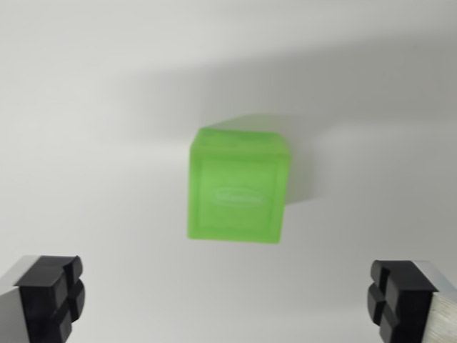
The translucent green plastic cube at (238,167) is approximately 2 inches in width.
